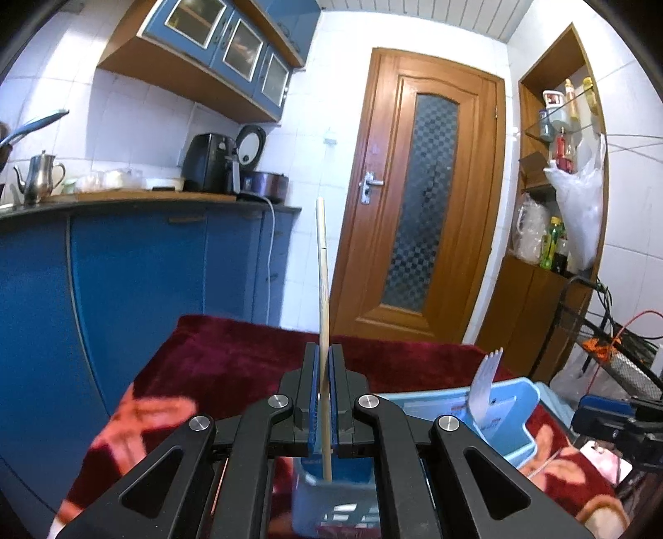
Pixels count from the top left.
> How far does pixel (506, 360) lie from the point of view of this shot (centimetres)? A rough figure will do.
87 cm
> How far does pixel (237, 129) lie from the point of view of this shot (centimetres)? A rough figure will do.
136 cm
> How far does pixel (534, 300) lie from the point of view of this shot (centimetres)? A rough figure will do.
76 cm
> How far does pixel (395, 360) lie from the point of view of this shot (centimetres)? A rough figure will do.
39 cm
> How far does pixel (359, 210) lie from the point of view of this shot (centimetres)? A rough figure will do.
135 cm
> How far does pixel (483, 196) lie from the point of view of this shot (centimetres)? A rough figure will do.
117 cm
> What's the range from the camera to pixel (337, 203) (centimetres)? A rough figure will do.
139 cm
